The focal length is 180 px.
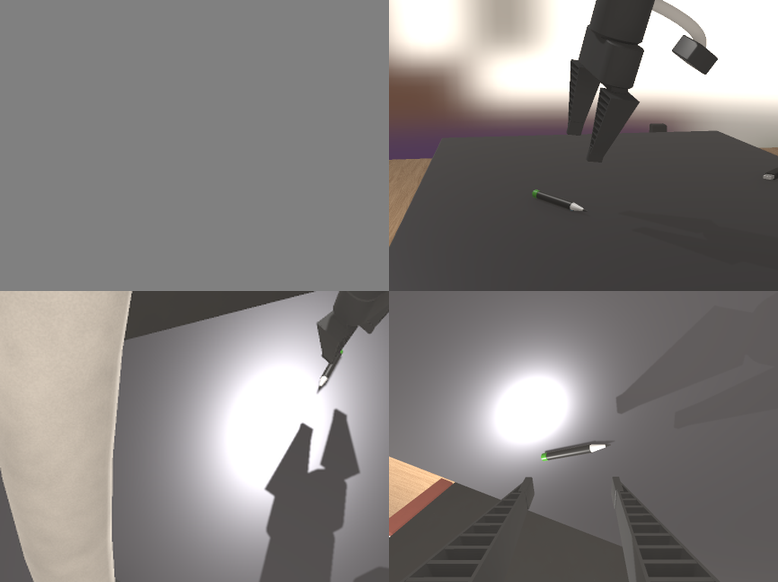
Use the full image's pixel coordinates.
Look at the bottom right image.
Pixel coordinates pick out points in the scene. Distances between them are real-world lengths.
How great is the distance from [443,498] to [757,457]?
865 millimetres

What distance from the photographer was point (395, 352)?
21.8 centimetres

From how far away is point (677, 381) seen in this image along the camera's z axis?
0.150 m

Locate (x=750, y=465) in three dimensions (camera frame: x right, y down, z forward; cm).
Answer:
(16.2, 2.8, 17.1)

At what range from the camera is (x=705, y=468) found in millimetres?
185

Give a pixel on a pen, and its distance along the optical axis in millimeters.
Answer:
(572, 451), 211 millimeters

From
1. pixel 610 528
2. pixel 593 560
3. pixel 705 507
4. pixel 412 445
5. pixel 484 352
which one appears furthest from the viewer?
pixel 593 560

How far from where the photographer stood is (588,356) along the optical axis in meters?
0.159

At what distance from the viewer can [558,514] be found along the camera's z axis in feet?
1.017

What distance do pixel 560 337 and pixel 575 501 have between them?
0.737 feet

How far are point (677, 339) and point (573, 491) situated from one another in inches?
8.74

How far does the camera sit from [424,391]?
0.788ft

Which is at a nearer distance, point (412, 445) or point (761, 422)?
point (761, 422)

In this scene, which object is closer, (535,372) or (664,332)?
(664,332)

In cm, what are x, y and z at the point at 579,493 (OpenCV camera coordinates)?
(-0.6, 8.6, 26.4)

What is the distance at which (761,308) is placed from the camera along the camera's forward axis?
0.377 feet

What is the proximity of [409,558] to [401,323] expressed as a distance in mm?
633

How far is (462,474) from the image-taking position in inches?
12.88
